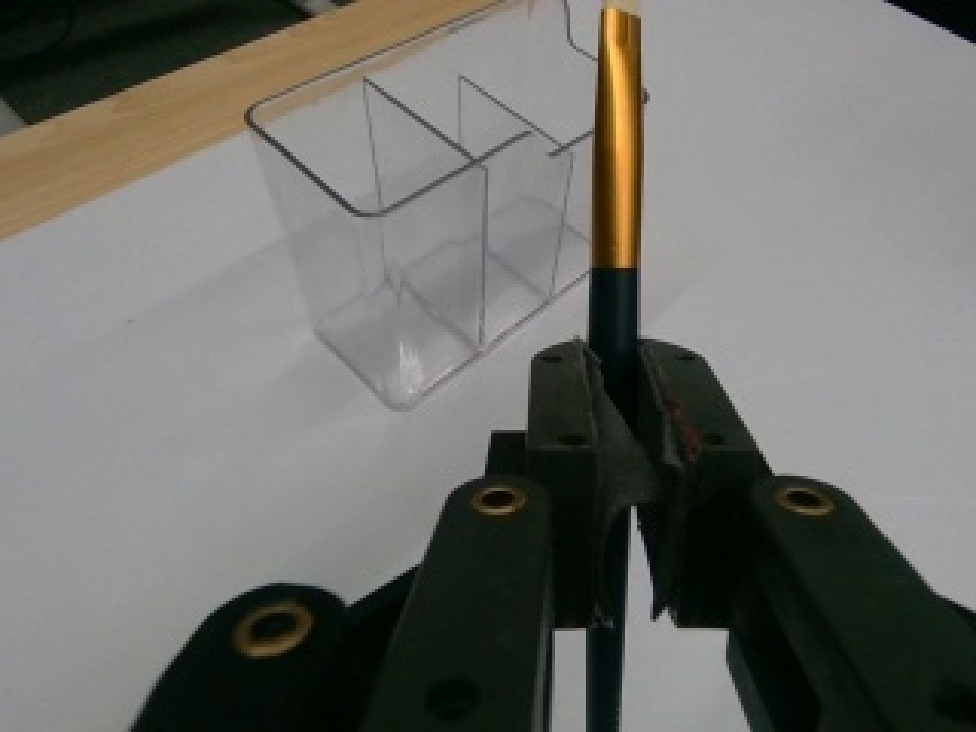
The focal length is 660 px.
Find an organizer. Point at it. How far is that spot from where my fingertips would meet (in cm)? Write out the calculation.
Where the fingertips would meet: at (606, 404), depth ≈ 11.2 cm
Organizer: at (422, 147), depth ≈ 21.5 cm
Ahead = object depth − fingertip depth = 21.5 − 11.2 = 10.3 cm
Right of the fingertips ≈ -5.0 cm
Down from the fingertips ≈ -7.7 cm
Distance = √(ahead² + right² + down²) = √(10.3² + (-5.0)² + (-7.7)²) = 13.8 cm
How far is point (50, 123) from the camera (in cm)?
35.7
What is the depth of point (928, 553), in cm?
24.4
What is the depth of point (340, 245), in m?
0.193
